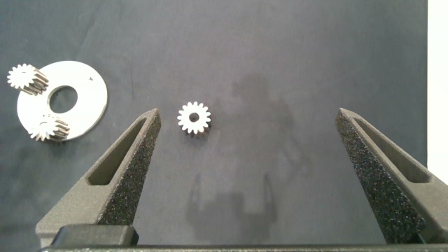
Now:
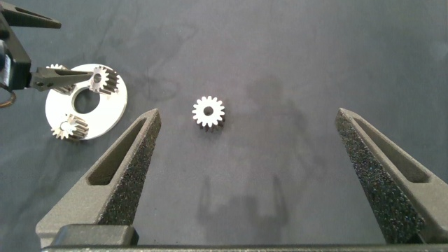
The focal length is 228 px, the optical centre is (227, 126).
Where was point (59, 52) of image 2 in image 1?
[35, 51]
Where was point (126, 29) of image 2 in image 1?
[109, 28]
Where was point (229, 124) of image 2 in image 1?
[215, 131]
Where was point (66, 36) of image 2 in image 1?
[43, 34]
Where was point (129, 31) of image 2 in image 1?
[112, 30]
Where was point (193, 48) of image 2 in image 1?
[179, 51]
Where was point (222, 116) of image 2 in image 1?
[208, 123]
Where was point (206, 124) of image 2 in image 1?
[192, 131]
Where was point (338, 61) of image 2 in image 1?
[324, 69]
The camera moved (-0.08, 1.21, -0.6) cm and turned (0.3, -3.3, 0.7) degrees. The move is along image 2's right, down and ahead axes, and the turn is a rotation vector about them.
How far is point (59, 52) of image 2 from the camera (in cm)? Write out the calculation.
In image 1: (35, 51)
Lens distortion: small
Corrected for the turn = (35, 51) rotated by (-0.3, 3.3, -0.7) degrees = (56, 58)
Disparity in y = 58 - 52 = 6 px, too small to triangulate
Depth ≈ 42.7 cm
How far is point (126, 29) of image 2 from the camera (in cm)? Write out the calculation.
In image 1: (109, 28)
Lens distortion: small
Corrected for the turn = (109, 28) rotated by (-0.3, 3.3, -0.7) degrees = (124, 33)
Disparity in y = 33 - 29 = 4 px, too small to triangulate
Depth ≈ 43.6 cm
